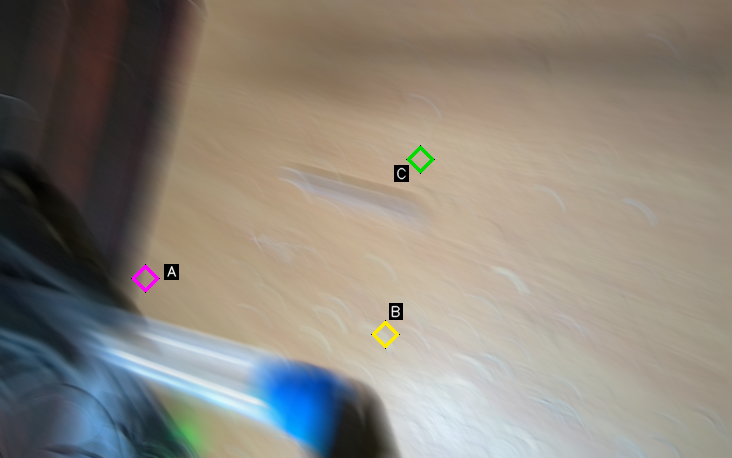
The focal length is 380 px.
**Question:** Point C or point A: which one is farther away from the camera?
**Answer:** point A

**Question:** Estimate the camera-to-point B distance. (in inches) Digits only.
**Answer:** 12.6

